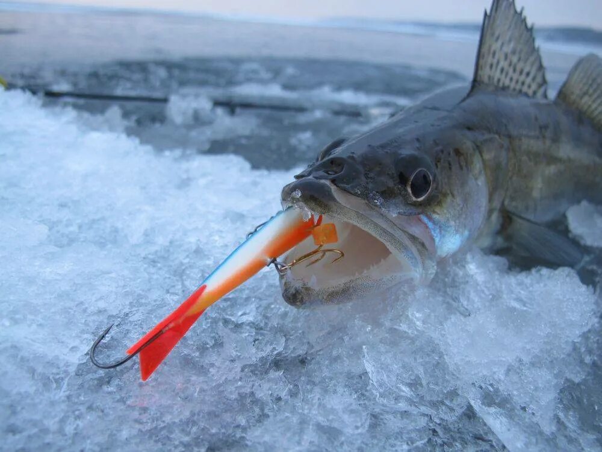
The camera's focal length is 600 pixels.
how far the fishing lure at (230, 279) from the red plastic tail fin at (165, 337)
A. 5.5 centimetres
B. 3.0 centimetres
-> B
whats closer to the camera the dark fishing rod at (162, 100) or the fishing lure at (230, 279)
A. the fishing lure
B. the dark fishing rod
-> A
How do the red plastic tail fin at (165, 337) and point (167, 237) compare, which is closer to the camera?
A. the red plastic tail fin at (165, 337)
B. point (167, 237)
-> A
